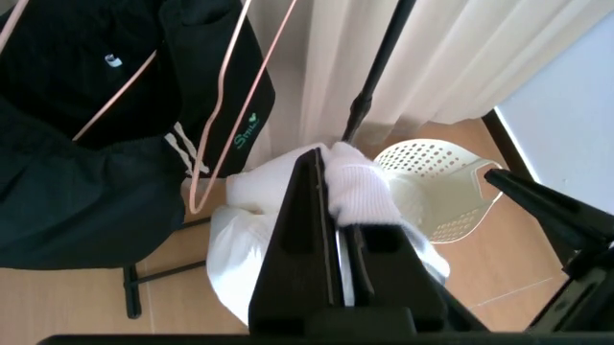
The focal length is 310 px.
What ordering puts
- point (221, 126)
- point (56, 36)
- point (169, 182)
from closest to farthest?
point (56, 36)
point (169, 182)
point (221, 126)

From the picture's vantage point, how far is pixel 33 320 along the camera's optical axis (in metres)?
1.104

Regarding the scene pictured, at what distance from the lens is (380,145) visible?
60.33 inches

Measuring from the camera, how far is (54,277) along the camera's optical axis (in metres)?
1.170

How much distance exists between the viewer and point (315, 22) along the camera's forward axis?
2.217 feet

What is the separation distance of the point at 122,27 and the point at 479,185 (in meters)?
1.164

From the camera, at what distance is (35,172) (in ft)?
0.997

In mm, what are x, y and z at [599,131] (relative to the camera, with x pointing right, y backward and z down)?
(1030, -1100, -144)

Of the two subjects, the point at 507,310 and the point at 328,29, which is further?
the point at 507,310

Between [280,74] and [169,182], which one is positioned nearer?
[169,182]

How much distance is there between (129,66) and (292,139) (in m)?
0.818

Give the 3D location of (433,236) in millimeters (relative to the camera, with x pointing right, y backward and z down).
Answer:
(514, -1264, 256)

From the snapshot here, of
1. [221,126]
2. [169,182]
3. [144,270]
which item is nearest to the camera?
[169,182]

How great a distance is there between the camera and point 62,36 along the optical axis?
33.0 centimetres

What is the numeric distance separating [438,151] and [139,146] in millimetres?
1107

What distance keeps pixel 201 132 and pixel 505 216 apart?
142.8cm

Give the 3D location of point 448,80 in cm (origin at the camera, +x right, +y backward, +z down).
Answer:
(52.2, -114.4, -33.6)

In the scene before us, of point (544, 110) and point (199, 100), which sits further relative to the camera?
point (544, 110)

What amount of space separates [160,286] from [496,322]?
1.308m

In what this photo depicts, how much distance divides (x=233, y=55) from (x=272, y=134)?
0.641m

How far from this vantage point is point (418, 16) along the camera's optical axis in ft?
2.561

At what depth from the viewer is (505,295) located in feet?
4.160

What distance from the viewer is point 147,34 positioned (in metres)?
0.388
